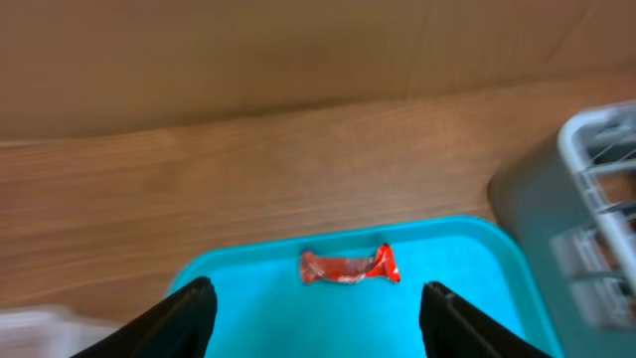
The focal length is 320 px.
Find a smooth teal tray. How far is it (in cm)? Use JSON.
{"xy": [283, 318], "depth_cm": 28.2}
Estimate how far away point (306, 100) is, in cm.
36.8
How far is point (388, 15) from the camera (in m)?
0.273
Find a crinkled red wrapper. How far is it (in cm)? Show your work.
Position in the image: (339, 269)
Edge pixels: (301, 264), (394, 263)
Size in the image = √((394 - 301)² + (264 - 263)²) = 93 px
True size ≈ 8.3 cm
Depth = focal length × true size / size in the image = 320 × 8.3 / 93 = 28.6 cm
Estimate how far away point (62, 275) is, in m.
0.316
